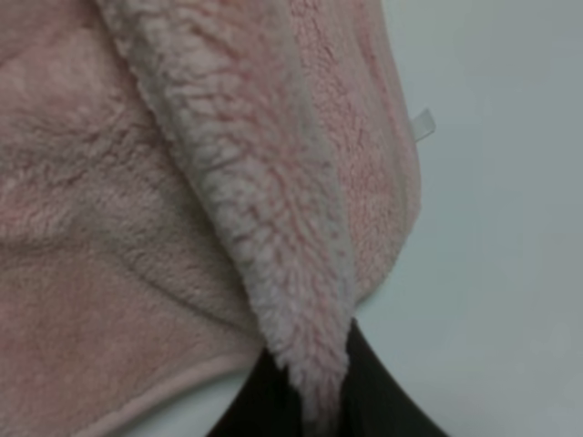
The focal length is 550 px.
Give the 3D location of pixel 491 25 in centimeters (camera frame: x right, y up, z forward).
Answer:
(6.7, 6.5, 18.3)

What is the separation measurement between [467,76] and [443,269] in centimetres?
6.5

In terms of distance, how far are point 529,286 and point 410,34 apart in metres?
0.100

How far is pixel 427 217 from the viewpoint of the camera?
0.614 ft

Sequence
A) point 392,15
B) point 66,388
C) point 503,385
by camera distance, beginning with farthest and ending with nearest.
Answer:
1. point 392,15
2. point 503,385
3. point 66,388

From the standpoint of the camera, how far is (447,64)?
180 millimetres

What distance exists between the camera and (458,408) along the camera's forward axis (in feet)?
0.662

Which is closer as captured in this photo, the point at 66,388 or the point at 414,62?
the point at 66,388

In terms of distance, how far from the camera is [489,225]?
0.194 meters

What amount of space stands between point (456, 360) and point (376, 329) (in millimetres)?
34

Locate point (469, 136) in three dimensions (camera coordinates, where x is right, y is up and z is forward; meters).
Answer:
(0.061, 0.029, 0.186)

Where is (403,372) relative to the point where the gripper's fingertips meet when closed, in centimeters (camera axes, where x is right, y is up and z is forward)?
(3.5, -2.2, 7.5)

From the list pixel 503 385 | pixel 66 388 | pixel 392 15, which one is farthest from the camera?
pixel 392 15

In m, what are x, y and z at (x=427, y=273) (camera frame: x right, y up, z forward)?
(0.048, -0.017, 0.190)

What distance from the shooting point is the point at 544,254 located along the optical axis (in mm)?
200

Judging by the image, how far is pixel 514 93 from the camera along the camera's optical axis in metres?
0.188

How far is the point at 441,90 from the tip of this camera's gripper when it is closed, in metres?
0.106

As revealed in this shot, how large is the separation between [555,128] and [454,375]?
9.4cm

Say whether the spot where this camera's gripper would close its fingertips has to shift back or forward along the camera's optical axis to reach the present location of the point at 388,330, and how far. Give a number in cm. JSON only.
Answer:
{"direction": "forward", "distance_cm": 7.1}

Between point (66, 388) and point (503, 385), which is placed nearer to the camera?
point (66, 388)

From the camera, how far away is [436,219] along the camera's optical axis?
18.8 cm

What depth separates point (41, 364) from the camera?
0.141 meters

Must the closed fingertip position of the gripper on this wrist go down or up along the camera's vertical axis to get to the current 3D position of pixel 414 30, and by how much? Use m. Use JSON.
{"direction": "up", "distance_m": 0.092}

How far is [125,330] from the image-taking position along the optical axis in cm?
14.5

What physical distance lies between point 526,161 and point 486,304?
0.171 ft

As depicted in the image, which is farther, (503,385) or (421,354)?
(421,354)

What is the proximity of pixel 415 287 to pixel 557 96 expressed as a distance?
82mm
